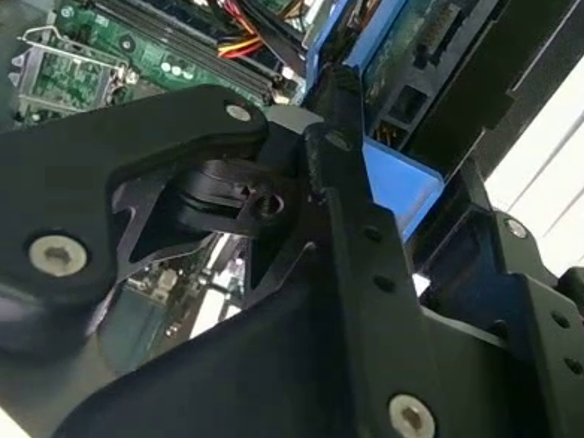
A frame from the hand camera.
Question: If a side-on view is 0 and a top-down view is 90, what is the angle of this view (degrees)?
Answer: 56 degrees

